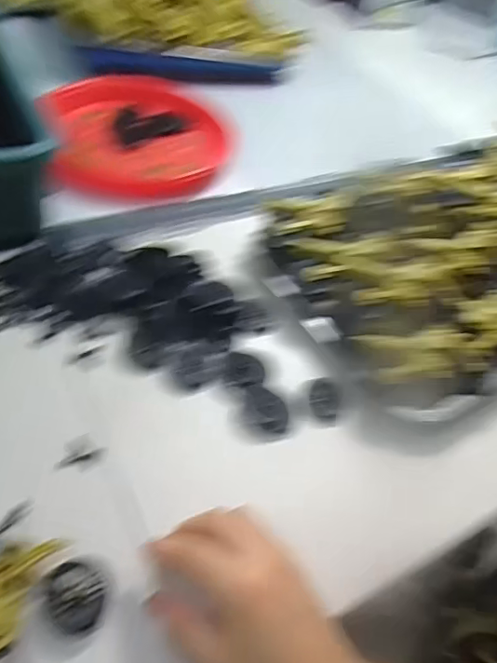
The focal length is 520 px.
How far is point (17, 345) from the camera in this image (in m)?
0.419

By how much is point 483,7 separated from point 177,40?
804 millimetres

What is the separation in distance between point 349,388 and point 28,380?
258 mm

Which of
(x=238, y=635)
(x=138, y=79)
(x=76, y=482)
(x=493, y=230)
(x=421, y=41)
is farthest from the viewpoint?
(x=421, y=41)

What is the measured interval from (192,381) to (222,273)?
0.421 feet

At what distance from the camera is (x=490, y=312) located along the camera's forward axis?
475mm

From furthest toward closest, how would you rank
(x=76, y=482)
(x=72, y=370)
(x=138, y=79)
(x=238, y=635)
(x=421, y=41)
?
(x=421, y=41) → (x=138, y=79) → (x=72, y=370) → (x=76, y=482) → (x=238, y=635)

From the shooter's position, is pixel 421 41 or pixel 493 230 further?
pixel 421 41

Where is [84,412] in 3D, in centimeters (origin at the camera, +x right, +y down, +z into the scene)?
(-12.5, 6.1, 39.3)

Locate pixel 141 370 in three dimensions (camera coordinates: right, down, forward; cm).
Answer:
(-8.8, 3.2, 42.4)

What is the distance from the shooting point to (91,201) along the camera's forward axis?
0.562 metres

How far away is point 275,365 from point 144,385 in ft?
0.366

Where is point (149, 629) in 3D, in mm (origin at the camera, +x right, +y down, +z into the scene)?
(-56, 169, 293)

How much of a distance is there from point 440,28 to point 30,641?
1.325m

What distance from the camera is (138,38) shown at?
733 millimetres

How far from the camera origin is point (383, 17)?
44.53 inches

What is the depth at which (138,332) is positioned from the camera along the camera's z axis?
1.439 ft

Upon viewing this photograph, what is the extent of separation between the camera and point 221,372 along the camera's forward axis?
43.2 centimetres

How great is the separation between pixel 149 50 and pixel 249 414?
23.49 inches

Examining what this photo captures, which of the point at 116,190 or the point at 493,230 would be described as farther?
the point at 116,190

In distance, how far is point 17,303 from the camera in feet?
1.458

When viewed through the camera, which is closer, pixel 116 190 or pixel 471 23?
pixel 116 190

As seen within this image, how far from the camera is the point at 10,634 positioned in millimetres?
280
